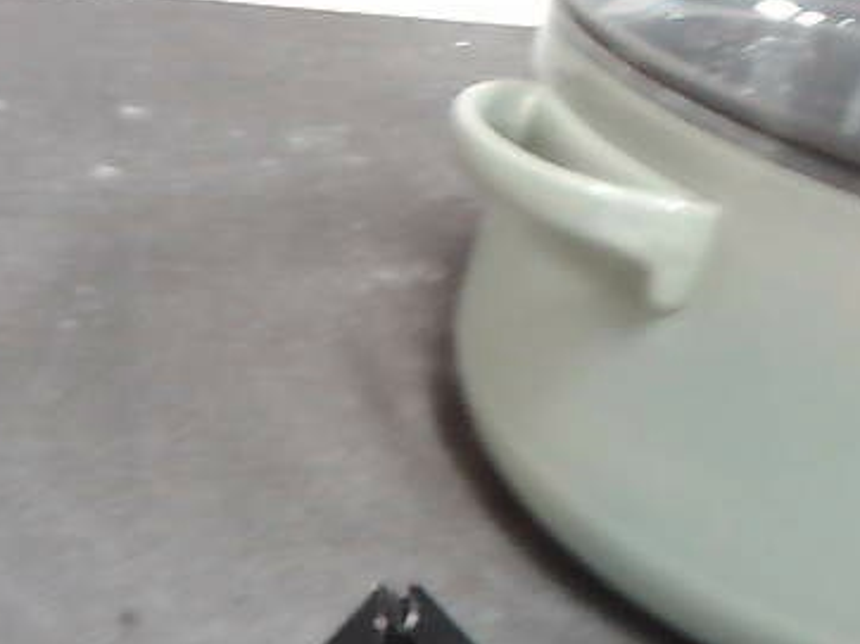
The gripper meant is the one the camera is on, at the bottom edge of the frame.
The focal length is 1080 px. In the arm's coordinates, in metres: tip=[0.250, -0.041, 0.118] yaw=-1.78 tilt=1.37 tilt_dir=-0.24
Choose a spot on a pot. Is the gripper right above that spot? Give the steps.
Pot: at (811, 428)
Where the gripper would land: below the picture
Gap right in the picture ≈ 0.090 m
Gap up in the picture ≈ 0.091 m
Picture right, in the arm's axes = (cos(yaw), sin(yaw)) = (cos(-1.78), sin(-1.78)) = (-0.208, -0.978)
Picture up, in the arm's axes = (-sin(yaw), cos(yaw)) = (0.978, -0.208)
Move = gap right * picture right + gap up * picture up = 0.090 * (-0.208, -0.978) + 0.091 * (0.978, -0.208) = (0.070, -0.107) m
Target = tip + move = (0.250, -0.041) + (0.070, -0.107) = (0.320, -0.148) m
Distance to move = sqrt(0.070^2 + (-0.107)^2) = 0.128 m
Lined up (within 0.02 m)? 0.128 >= 0.02, so no
